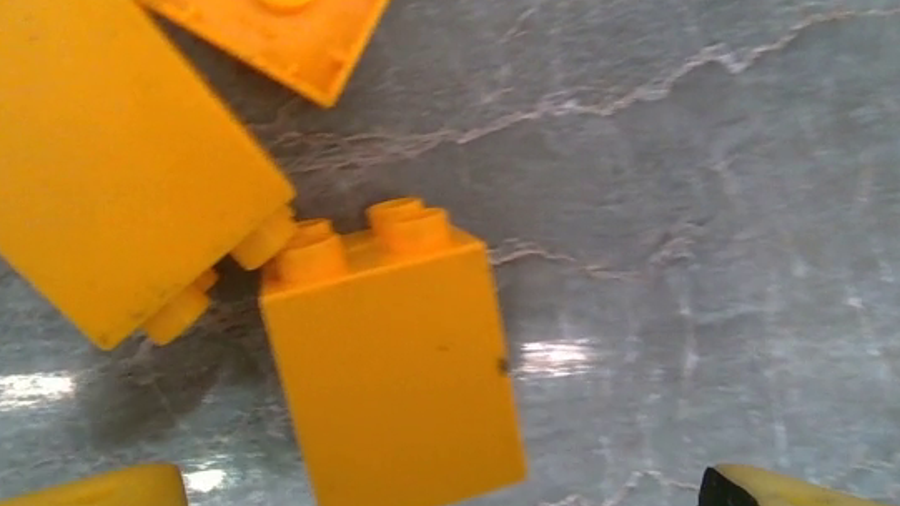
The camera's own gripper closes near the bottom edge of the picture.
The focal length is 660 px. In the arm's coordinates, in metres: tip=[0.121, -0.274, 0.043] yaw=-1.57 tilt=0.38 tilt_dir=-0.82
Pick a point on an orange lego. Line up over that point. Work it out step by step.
Orange lego: pixel (380, 315)
Going straight down, the gripper lands at: (429, 493)
Error right in the picture ≈ -0.006 m
Error up in the picture ≈ 0.028 m
Picture right, in the arm's axes = (cos(yaw), sin(yaw)) = (cos(-1.57), sin(-1.57)) = (0.001, -1.000)
Picture up, in the arm's axes = (-sin(yaw), cos(yaw)) = (1.000, 0.001)
Move = error right × picture right + error up × picture up = -0.006 × (0.001, -1.000) + 0.028 × (1.000, 0.001) = (0.028, 0.006) m
New position = tip + move = (0.121, -0.274) + (0.028, 0.006) = (0.149, -0.268) m
Length of the move = √(0.028² + 0.006²) = 0.029 m
Lined up to begin with (within 0.02 m)? 0.029 ≥ 0.02, so no
